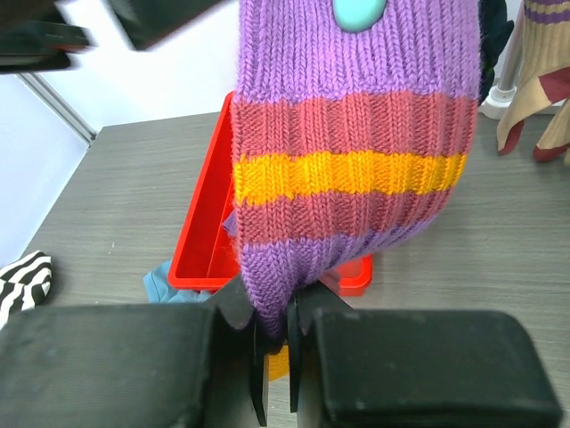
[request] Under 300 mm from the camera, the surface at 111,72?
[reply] No.
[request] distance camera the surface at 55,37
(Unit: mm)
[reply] 129 mm.
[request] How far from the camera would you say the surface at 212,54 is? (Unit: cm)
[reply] 71.2 cm.
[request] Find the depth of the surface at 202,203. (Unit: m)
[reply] 0.591 m.
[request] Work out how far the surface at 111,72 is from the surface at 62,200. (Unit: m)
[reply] 0.322 m.
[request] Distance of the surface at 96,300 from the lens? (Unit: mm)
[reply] 622 mm.
